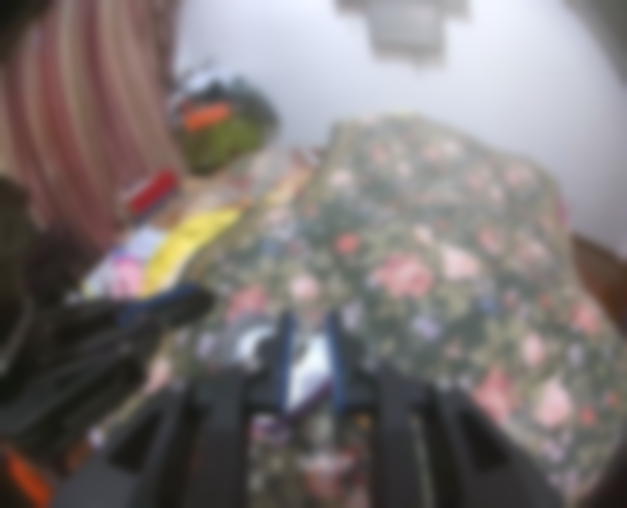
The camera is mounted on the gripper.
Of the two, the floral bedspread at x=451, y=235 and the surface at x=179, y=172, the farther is the surface at x=179, y=172.
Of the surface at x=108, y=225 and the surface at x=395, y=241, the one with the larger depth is the surface at x=108, y=225.
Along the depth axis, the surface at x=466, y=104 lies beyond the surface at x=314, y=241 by 59.5 centimetres.
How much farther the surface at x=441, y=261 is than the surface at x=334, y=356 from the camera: 15.5 centimetres.
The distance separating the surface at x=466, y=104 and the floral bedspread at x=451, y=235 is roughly 123.5 centimetres.
